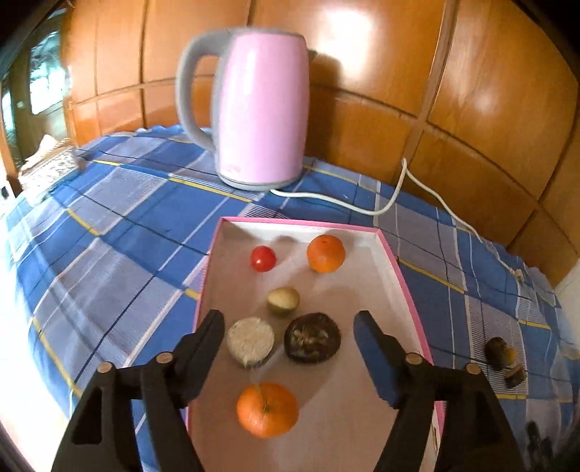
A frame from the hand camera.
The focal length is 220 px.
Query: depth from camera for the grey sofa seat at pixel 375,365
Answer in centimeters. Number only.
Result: Not visible.
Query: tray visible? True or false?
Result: True.
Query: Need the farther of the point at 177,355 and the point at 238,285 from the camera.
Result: point at 238,285
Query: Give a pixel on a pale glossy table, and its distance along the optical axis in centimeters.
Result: No pale glossy table visible.
